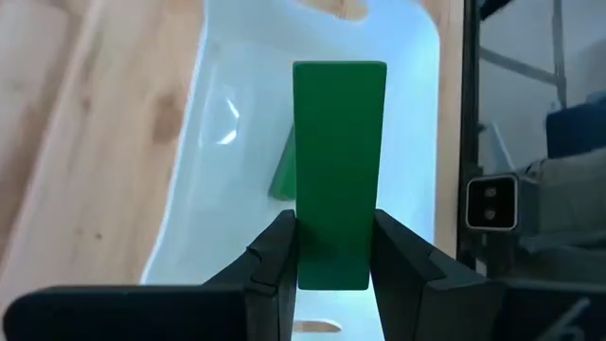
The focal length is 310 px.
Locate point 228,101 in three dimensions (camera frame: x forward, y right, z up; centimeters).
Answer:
(22.1, -5.5, 5.2)

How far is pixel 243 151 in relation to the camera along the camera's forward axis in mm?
219

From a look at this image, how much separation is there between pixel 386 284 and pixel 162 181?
0.164 metres

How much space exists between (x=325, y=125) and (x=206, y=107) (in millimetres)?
154

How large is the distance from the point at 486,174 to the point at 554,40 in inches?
80.92

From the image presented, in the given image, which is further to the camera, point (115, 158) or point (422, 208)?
point (115, 158)

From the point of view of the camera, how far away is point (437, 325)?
63 millimetres

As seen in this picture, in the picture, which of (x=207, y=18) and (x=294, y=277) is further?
(x=207, y=18)

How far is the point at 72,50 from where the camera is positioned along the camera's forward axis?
0.637 ft

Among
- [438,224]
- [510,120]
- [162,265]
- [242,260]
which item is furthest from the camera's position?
[510,120]

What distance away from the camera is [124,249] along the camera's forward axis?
0.187 meters

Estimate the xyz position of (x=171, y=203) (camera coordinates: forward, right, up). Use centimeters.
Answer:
(19.9, -8.7, -1.9)

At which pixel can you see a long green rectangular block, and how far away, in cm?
(338, 170), 8.9 cm

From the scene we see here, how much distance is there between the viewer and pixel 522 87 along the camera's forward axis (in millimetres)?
1556

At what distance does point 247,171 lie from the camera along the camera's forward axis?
21.7 cm

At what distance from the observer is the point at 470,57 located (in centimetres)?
30.4

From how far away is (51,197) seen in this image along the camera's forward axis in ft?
0.587

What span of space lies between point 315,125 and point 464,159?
9.45 inches
